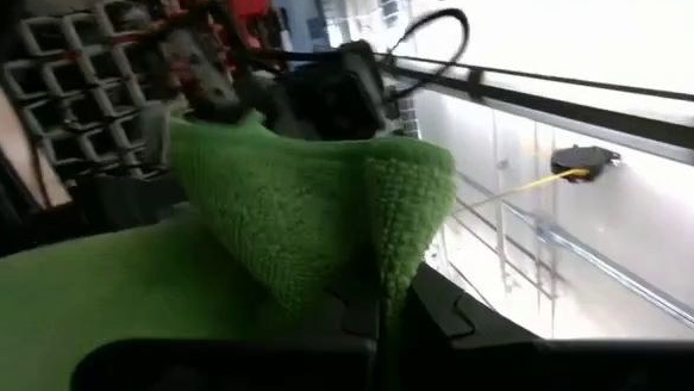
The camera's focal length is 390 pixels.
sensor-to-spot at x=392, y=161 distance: 0.10 meters
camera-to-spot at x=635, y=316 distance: 2.35 meters
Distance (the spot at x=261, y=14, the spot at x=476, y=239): 2.78 meters
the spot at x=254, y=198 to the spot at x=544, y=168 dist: 2.92 meters
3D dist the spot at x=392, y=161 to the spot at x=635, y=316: 2.95 meters
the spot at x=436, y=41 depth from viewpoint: 3.36 meters
